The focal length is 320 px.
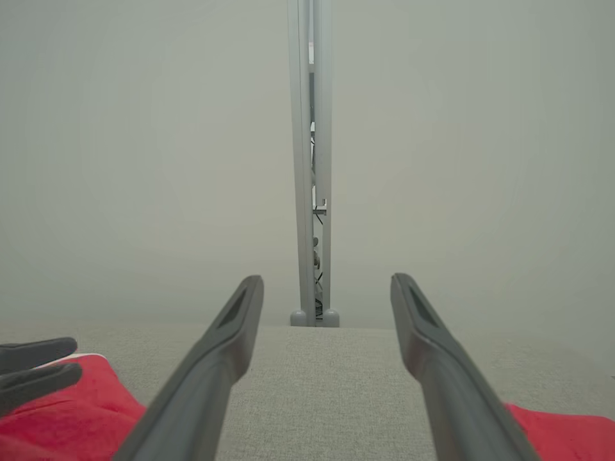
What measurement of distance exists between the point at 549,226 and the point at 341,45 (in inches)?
21.51

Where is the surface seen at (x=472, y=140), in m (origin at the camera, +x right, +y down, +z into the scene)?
(0.316, -0.173, 0.606)

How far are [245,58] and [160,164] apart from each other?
0.267 m

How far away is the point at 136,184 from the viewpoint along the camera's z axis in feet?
2.252

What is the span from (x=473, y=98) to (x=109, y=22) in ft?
2.253

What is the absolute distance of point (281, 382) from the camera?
0.315m

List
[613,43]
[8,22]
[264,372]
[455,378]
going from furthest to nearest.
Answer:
[8,22], [613,43], [264,372], [455,378]

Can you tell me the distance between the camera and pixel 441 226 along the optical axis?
25.60 inches

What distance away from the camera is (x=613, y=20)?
0.528 m

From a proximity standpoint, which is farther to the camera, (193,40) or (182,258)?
(182,258)

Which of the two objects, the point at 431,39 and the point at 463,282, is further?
the point at 463,282

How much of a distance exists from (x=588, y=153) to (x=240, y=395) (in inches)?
29.04

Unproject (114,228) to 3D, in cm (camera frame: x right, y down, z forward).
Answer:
(-42.5, -0.4, 71.5)

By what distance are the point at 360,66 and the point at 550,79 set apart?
34.6cm

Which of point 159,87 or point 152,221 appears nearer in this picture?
point 159,87

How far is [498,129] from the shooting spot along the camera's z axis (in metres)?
0.595

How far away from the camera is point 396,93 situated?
0.604 metres

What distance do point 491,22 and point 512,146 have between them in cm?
22.1

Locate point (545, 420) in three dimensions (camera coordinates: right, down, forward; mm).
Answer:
(167, 133, 200)

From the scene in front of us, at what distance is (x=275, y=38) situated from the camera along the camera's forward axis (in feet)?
1.967

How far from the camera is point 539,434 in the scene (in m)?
0.189

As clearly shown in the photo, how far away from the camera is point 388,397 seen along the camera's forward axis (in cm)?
28.9

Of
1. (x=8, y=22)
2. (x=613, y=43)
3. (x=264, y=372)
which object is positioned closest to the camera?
(x=264, y=372)
